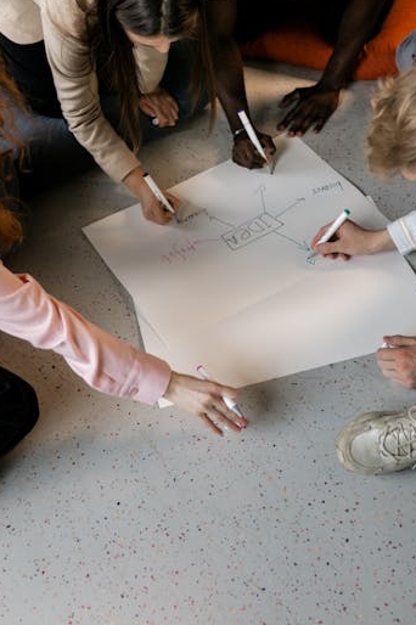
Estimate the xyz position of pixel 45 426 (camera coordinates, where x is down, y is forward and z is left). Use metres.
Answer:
(0.18, 1.20, 0.26)

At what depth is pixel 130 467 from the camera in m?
1.15

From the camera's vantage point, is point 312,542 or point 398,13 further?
point 398,13

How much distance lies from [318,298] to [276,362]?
13 cm

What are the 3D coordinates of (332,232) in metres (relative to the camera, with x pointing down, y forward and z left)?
(-0.13, 1.24, -0.21)

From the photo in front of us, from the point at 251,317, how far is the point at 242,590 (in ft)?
1.35

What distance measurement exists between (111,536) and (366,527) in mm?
369

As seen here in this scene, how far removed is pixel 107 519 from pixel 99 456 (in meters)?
0.10

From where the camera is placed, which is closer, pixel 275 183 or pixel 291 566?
pixel 291 566

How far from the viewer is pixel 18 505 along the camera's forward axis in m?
1.14

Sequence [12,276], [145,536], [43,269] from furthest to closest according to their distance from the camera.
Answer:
[43,269] → [145,536] → [12,276]

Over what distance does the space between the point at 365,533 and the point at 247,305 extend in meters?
0.39

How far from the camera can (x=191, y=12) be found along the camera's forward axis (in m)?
1.00

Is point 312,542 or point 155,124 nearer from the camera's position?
point 312,542

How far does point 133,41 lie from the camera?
1.07m

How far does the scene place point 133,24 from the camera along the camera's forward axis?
100 centimetres

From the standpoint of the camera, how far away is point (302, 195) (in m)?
1.35

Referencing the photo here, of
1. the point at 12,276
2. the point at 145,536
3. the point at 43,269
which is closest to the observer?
the point at 12,276

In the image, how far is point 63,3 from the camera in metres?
1.06

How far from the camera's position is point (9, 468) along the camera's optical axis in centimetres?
117

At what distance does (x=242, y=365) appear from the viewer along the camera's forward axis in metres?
1.18

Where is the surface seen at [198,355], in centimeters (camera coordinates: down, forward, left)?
(7, 119, 1)

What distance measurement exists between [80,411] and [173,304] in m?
0.23
